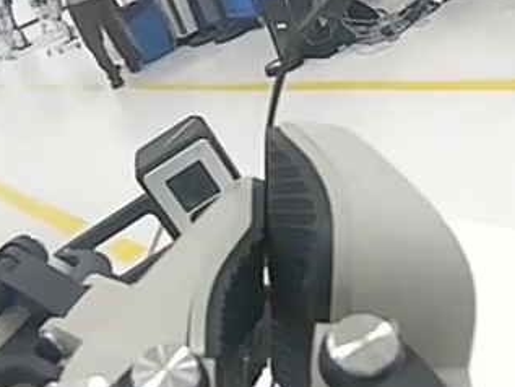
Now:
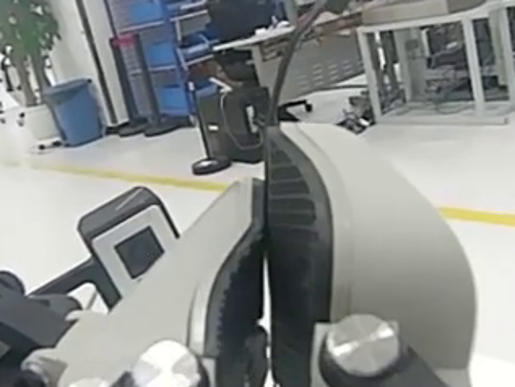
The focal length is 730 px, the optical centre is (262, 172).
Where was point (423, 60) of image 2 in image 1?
out of view
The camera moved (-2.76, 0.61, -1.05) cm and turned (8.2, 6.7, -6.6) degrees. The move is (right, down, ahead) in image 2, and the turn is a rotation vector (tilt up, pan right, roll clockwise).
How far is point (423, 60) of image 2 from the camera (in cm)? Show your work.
Match in image 1: out of view, so can't triangulate
Estimated depth ≈ 459.5 cm
